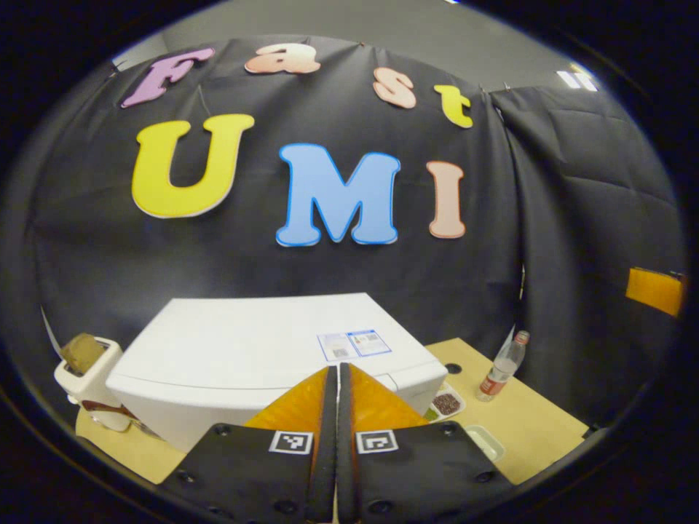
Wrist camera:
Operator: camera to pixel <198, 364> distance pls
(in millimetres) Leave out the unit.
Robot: 207
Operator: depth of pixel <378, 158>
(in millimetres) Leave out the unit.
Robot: 619
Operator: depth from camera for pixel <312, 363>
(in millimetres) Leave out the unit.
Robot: 245
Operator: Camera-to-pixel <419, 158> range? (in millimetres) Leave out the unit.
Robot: 676
